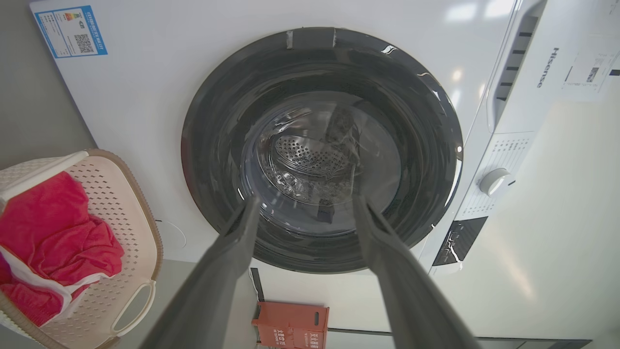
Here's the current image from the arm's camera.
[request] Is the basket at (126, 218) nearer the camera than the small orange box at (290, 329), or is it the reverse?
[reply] basket
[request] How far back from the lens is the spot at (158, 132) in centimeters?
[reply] 44.4
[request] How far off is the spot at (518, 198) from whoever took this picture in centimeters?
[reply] 49.2
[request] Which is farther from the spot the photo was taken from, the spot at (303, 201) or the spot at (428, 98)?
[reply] spot at (303, 201)
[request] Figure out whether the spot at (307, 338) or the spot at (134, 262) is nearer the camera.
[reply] spot at (134, 262)
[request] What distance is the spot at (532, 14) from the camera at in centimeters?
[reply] 28.8
